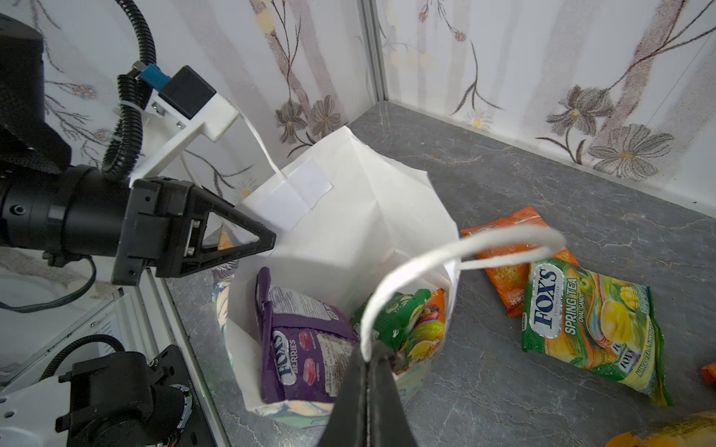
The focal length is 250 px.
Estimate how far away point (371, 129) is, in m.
0.69
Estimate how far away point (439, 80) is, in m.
0.64
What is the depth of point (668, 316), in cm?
33.0
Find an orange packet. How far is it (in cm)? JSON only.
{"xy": [508, 278], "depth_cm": 38.3}
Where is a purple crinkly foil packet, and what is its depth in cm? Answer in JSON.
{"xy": [309, 339], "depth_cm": 21.4}
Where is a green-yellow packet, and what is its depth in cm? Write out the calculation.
Location: (590, 323)
Endpoints: (587, 369), (623, 281)
Apparent size = √((623 - 587)² + (369 - 281)²) = 95 px
Actual size ≈ 12.5 cm
Depth = focal length × actual size / apparent size = 250 × 12.5 / 95 = 32.9 cm
